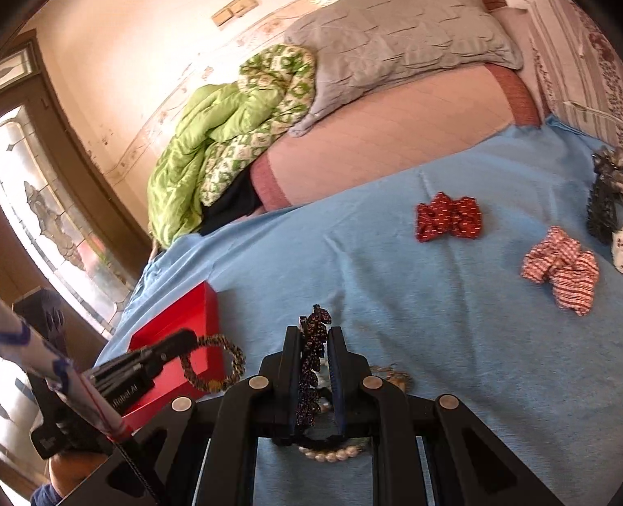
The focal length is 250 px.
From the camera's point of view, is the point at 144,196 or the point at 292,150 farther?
the point at 144,196

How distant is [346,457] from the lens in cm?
14.1

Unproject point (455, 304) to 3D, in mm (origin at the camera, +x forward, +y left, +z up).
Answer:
(208, -138, -48)

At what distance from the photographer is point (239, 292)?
426 mm

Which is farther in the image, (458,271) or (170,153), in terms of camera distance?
(170,153)

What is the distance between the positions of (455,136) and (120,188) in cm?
149.5

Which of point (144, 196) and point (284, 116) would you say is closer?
point (284, 116)

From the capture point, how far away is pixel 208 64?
679 millimetres

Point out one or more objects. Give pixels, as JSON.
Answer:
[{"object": "beaded bracelet", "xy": [217, 362]}, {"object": "dark beaded strand", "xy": [310, 374]}]

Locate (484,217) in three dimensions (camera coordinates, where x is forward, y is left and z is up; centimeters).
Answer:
(26.8, -22.5, 5.1)

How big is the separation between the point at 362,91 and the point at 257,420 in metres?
0.618

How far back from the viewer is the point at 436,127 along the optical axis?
457 mm

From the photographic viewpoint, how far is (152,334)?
0.443m

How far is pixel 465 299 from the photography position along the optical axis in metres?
0.206

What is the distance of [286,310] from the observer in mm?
329

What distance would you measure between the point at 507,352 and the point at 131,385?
0.893 feet

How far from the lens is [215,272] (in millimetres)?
545

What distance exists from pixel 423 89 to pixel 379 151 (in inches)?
7.62
